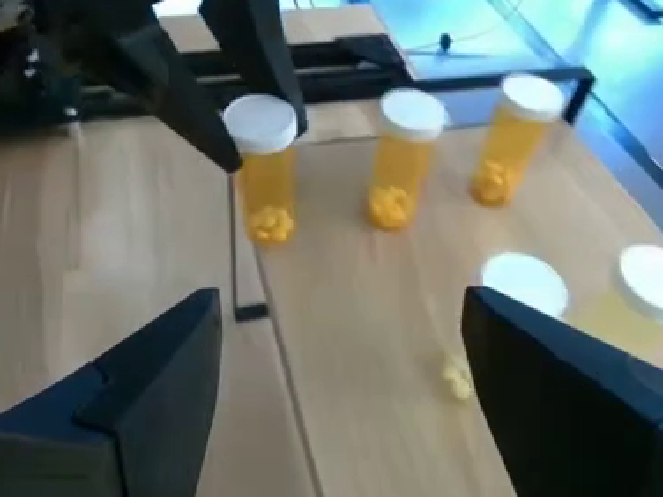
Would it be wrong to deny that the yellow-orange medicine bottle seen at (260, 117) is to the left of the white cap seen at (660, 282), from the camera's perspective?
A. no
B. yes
B
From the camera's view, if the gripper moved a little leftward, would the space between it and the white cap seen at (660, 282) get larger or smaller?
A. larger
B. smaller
A
